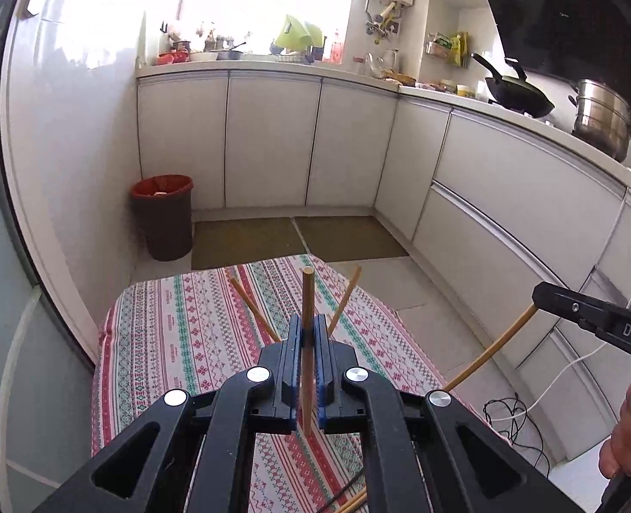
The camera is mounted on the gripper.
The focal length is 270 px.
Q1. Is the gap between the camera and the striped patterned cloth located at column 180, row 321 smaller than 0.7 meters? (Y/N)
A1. Y

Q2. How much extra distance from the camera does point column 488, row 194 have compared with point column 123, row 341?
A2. 0.358 meters

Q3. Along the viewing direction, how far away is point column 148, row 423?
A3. 0.050 meters

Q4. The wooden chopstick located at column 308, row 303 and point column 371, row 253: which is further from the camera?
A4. Point column 371, row 253

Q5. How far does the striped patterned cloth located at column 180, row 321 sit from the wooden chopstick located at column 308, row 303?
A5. 0.440 meters

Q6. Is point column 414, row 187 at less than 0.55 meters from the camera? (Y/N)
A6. N

